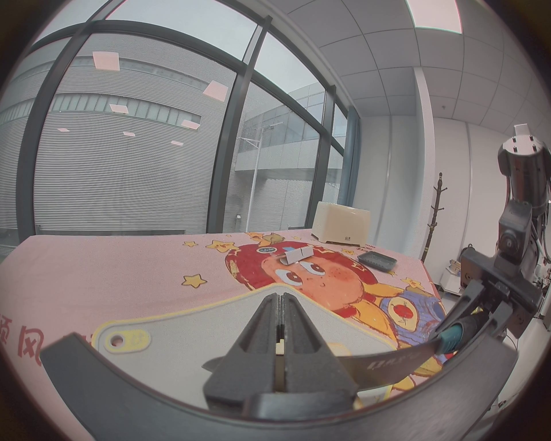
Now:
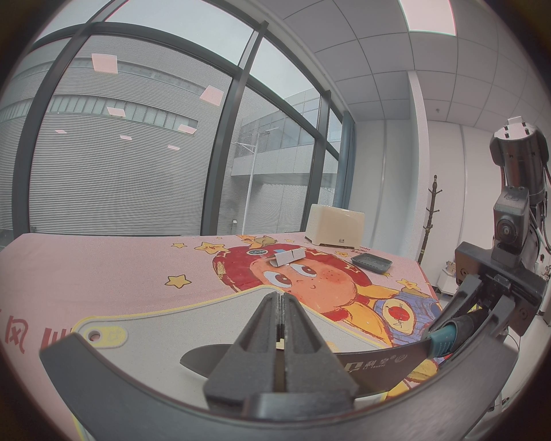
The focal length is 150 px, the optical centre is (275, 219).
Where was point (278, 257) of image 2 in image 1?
[288, 255]
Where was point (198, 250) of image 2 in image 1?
[209, 248]
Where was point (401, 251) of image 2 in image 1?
[405, 249]
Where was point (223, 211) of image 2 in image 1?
[228, 207]
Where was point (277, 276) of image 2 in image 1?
[288, 274]
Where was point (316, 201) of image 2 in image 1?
[321, 198]
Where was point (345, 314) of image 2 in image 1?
[353, 311]
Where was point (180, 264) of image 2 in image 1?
[194, 263]
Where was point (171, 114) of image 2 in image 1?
[174, 110]
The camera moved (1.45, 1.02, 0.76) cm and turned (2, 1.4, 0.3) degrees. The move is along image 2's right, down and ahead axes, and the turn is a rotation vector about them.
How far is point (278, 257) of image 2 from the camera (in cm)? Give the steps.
Match in image 1: (288, 255)
Lens distortion: small
Without the rotation = (288, 255) rotated by (-2, -1.4, -0.3) degrees = (285, 260)
Disparity in x = 285 - 278 = 7 px, too small to triangulate
Depth ~ 31.6 cm
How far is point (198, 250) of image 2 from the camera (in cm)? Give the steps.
Match in image 1: (209, 248)
Lens distortion: too large to triangulate
Depth ~ 31.7 cm
